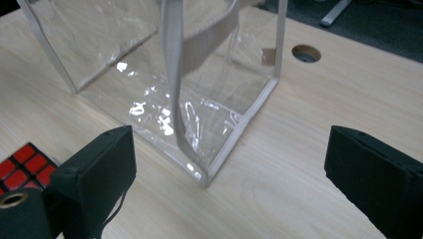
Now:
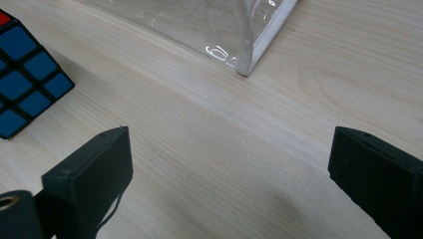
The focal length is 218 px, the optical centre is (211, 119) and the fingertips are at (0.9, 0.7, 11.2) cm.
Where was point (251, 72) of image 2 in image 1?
[210, 183]
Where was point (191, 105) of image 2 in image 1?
[168, 210]
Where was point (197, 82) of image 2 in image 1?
[173, 191]
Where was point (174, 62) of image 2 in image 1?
[159, 172]
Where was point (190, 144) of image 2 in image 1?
out of view
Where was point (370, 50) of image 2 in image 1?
[293, 165]
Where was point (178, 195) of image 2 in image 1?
out of view
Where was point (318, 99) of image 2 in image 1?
[251, 207]
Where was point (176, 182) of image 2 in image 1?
out of view
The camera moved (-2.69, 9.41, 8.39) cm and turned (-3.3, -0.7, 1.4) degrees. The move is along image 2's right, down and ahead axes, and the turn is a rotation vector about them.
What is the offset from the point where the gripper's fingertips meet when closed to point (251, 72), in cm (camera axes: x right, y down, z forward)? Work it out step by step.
Match in image 1: (210, 183)
Lens distortion: small
With the camera's turn undone = (210, 183) rotated by (3.3, 0.7, -1.4) degrees = (214, 170)
Parallax in y = 170 - 72 = 98 px
Pixels from centre = 170 - 119 = 51 px
Depth = (focal length × move down - pixels from centre × move ahead) / parallax = (218 × 9.41 - 51 × 8.39) / 98 = (2051.38 - 427.89) / 98 = 1623.49 / 98 = 16.6 cm
Right of the camera = (x - centre x) × depth / focal length = (251 - 211) × 16.6 / 218 = 3.0 cm
Down from the camera = (y - centre y) × depth / focal length = (72 - 119) × 16.6 / 218 = -3.6 cm
From the fingertips = (right, down, depth) - fingertips = (3.0, -3.6, 16.6) - (0.9, 0.7, 11.2) = (2.1, -4.3, 5.4) cm
Between the fingers? no
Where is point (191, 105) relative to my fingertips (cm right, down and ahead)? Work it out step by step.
Match in image 1: (168, 210)
Lens distortion: small
With the camera's turn undone = (168, 210) rotated by (3.3, 0.7, -1.4) degrees = (174, 196)
Parallax in y = 196 - 105 = 91 px
Pixels from centre = 196 - 119 = 77 px
Depth = (focal length × move down - pixels from centre × move ahead) / parallax = (218 × 9.41 - 77 × 8.39) / 91 = (2051.38 - 646.03) / 91 = 1405.35 / 91 = 15.4 cm
Right of the camera = (x - centre x) × depth / focal length = (191 - 211) × 15.4 / 218 = -1.4 cm
Down from the camera = (y - centre y) × depth / focal length = (105 - 119) × 15.4 / 218 = -1.0 cm
From the fingertips = (right, down, depth) - fingertips = (-1.4, -1.0, 15.4) - (0.9, 0.7, 11.2) = (-2.3, -1.7, 4.2) cm
Between the fingers? no
